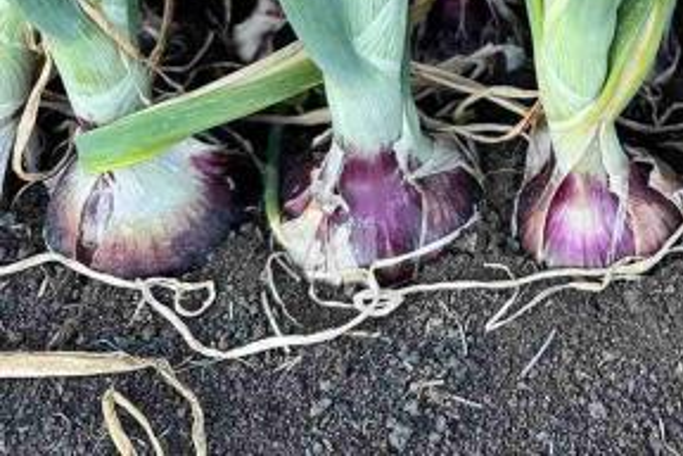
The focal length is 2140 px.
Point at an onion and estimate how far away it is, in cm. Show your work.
Location: (145, 212)
Edges: (46, 233), (240, 193)
Apparent span = √((240 − 46)² + (233 − 193)²) = 198 px
True span ≈ 7.5 cm
Depth = focal length × true span ÷ apparent span = 2140 × 7.5 ÷ 198 = 81.1 cm
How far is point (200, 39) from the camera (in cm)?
90.0
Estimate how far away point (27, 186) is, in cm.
83.9
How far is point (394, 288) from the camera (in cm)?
80.8
